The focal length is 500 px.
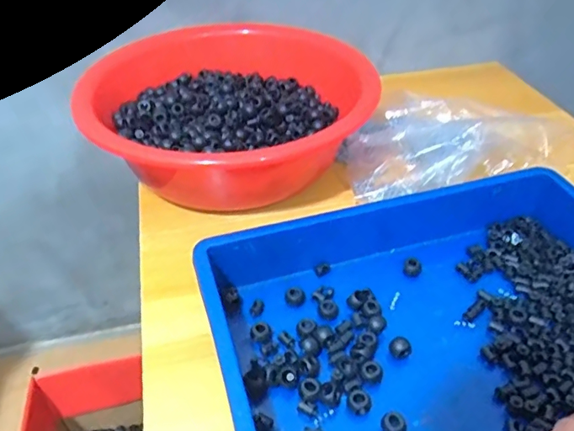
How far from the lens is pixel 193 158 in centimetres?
48.9

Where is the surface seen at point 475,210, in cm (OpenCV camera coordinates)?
(19.5, -0.6, 51.7)

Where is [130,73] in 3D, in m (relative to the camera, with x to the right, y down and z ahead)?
(-0.205, -0.186, 0.657)

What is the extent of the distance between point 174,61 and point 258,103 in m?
0.156

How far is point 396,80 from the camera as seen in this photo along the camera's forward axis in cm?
78.8

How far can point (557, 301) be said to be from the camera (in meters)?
0.435

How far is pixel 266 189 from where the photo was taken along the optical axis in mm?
520

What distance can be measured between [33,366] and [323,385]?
81.2 centimetres

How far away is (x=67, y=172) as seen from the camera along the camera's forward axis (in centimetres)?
79.8

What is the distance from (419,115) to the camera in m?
0.627

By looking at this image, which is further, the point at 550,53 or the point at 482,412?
the point at 550,53

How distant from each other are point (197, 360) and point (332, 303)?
0.406ft

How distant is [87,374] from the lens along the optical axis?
79.2 cm

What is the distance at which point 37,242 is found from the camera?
875 mm

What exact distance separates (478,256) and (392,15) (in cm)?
47.6

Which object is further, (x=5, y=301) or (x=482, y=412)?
(x=5, y=301)

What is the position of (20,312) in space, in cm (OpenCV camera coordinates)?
(-51.6, 18.8, 96.7)

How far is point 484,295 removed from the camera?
0.449 metres

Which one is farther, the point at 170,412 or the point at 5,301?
the point at 5,301

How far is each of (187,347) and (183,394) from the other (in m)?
0.041

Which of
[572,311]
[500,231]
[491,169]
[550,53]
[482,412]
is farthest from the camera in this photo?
[550,53]

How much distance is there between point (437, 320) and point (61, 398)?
2.015 feet

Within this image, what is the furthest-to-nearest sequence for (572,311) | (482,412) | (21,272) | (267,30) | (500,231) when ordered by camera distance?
(21,272) → (267,30) → (500,231) → (572,311) → (482,412)
